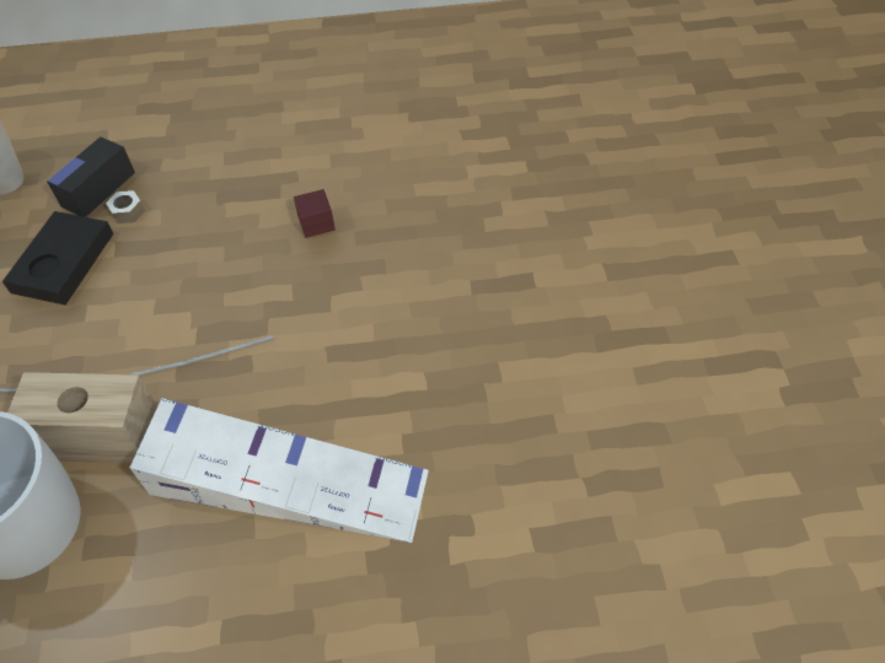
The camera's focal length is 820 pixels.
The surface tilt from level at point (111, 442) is 90°.
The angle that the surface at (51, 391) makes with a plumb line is 90°.
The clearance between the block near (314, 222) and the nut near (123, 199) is 0.138 metres.
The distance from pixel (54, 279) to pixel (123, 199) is 0.102 metres.
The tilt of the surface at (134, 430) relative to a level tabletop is 90°.
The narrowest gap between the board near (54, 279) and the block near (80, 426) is 0.101 metres.
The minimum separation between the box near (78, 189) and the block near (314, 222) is 0.167 metres.
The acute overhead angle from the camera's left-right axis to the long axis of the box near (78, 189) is 60°.
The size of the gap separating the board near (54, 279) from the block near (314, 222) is 0.160 metres.
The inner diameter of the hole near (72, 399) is 0.020 metres.
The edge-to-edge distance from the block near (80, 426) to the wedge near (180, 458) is 0.011 metres.
